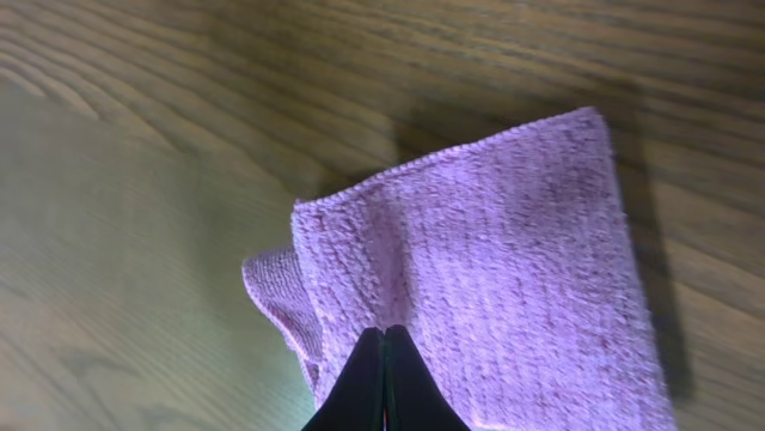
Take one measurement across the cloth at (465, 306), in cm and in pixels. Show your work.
Actual span ~ 16.2 cm
Endpoints: (288, 347), (636, 267)
Span in the image = sqrt((636 - 288)**2 + (347 - 267)**2) = 357 px
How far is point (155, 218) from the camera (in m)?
0.257
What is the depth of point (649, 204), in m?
0.145
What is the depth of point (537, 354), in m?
0.161
